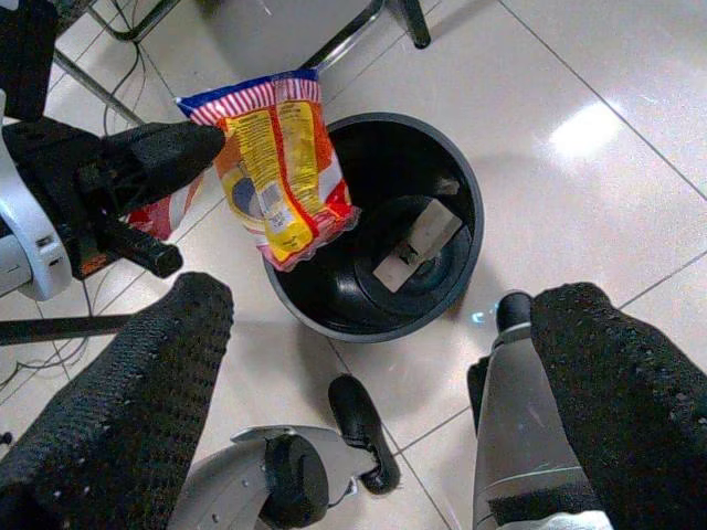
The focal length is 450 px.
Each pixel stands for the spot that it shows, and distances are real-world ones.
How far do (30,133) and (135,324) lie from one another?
0.162 meters

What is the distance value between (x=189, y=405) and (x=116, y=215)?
0.516 ft

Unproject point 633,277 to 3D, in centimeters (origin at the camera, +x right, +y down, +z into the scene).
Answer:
(39.2, 2.2, 62.6)

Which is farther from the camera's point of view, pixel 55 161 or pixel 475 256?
pixel 475 256

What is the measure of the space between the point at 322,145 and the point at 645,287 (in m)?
0.520

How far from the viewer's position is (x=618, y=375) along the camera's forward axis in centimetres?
7.2

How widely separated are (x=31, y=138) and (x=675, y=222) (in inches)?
28.59

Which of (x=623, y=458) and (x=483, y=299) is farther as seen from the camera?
(x=483, y=299)

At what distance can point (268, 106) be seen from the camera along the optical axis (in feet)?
1.020

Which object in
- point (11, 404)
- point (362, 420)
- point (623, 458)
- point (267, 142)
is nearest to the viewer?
point (623, 458)

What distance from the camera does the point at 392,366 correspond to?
28.39 inches

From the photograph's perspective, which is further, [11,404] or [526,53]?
[11,404]

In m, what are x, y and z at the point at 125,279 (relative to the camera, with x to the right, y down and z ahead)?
(-0.485, 0.037, 0.931)

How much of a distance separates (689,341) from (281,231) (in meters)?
0.579

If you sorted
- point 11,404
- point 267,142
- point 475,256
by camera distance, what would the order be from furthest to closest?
point 11,404 → point 475,256 → point 267,142

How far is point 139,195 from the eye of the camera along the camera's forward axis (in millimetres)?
216

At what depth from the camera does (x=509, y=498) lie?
6.44 inches

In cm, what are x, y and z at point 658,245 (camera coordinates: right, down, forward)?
(42.5, -2.3, 62.2)

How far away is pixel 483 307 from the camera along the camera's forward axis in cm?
68.2

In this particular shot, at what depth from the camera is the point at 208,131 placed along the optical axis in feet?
0.846

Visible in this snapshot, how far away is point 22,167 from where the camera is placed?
172mm

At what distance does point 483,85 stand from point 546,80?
9.5 centimetres

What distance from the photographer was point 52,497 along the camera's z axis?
4.9 centimetres
